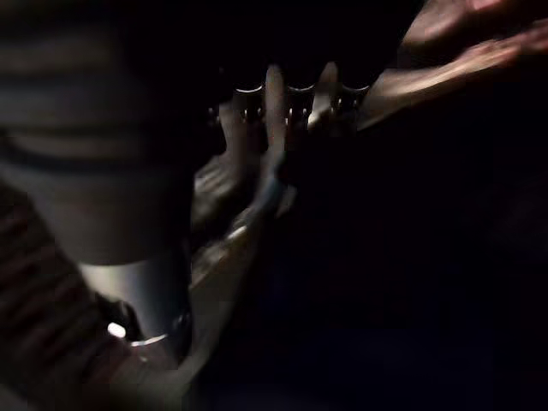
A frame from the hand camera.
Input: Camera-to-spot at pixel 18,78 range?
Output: around 1.7 inches
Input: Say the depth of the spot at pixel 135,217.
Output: around 2.6 inches
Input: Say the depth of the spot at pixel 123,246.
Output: around 2.7 inches
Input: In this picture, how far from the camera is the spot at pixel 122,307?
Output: around 3.2 inches
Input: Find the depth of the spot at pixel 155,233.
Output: around 2.8 inches
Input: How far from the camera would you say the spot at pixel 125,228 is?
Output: around 2.6 inches
